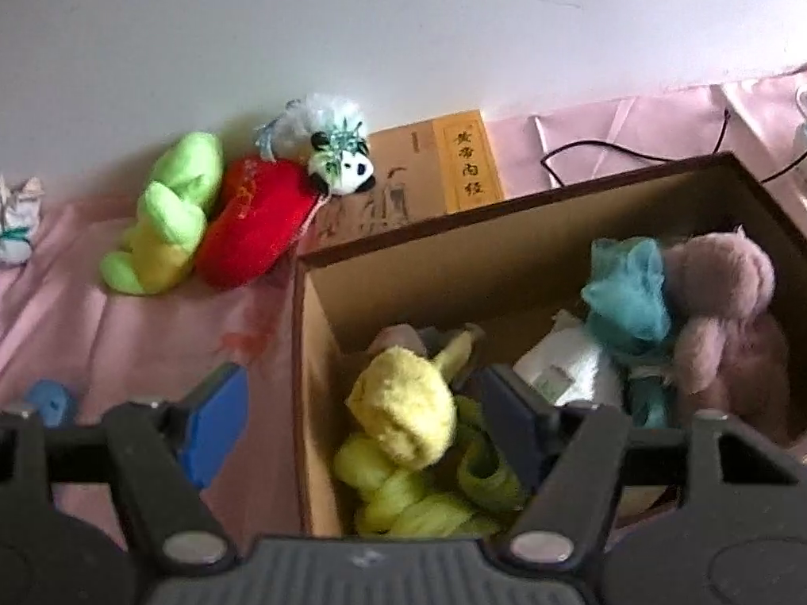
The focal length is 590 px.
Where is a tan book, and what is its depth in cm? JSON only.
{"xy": [430, 171], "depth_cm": 58.6}
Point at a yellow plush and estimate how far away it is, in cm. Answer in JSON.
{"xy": [405, 407], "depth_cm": 29.3}
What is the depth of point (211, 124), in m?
0.645
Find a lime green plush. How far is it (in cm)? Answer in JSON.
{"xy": [167, 212], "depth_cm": 51.3}
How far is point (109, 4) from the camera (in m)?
0.545
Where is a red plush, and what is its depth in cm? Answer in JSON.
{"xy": [258, 221], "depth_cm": 53.7}
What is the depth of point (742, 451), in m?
0.077
